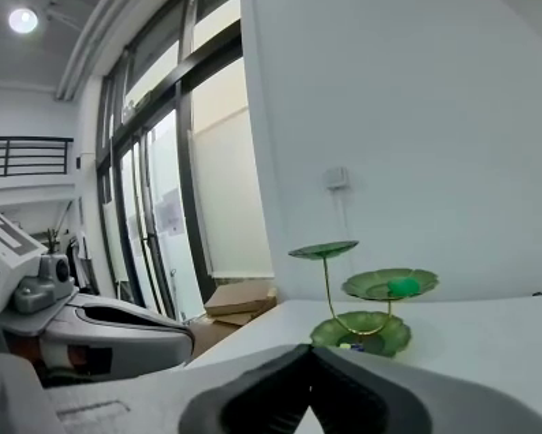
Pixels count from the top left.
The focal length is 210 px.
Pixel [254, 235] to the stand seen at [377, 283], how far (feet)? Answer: ~3.6 ft
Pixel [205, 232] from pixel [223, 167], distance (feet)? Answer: ~1.9 ft
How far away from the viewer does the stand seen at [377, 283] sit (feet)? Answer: ~1.4 ft
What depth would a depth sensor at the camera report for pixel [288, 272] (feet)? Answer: ~3.1 ft
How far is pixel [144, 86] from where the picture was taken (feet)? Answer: ~7.6 ft
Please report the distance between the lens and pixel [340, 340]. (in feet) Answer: ~1.5 ft
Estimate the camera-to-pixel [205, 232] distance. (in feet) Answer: ~5.9 ft
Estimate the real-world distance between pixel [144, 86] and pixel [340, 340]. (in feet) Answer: ~10.8 ft
